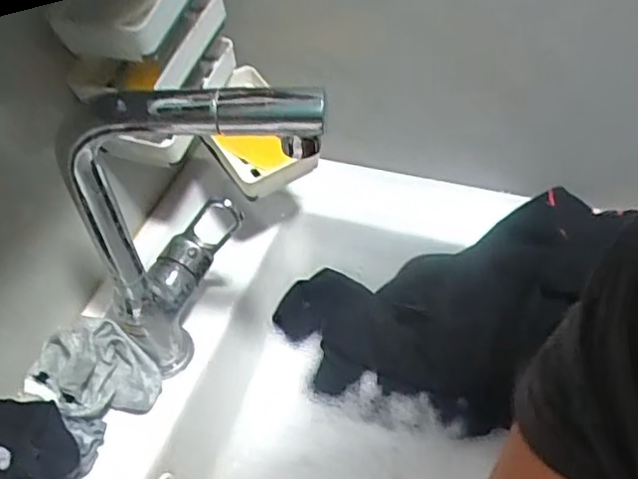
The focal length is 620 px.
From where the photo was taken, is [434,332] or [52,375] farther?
[434,332]

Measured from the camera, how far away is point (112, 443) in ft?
1.764

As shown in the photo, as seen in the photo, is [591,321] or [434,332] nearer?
[591,321]

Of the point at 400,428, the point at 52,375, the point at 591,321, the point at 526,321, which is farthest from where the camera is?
the point at 400,428

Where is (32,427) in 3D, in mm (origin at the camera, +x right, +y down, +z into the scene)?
(-191, 126, 413)

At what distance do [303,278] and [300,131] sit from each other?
1.156 ft

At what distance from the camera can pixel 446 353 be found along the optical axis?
565 mm

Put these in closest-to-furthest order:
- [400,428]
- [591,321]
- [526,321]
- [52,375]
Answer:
[591,321] < [52,375] < [526,321] < [400,428]

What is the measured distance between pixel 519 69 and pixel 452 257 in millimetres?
174

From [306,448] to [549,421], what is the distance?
31.2 centimetres

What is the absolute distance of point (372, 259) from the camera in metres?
0.620

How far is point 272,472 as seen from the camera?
0.554 m

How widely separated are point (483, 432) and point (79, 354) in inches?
13.57

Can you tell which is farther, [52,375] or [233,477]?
[233,477]

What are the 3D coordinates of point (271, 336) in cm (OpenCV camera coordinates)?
(-4.7, 9.7, 61.9)

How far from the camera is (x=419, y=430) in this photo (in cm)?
56.9

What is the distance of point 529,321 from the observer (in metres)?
0.517

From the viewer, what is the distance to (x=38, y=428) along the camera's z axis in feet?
1.364

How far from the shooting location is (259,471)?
0.552 metres

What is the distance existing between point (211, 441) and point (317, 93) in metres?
0.366

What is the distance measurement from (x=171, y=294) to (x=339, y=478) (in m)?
0.229

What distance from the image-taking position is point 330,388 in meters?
0.602

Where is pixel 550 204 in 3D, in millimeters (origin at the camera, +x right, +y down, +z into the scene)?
(199, -30, 533)
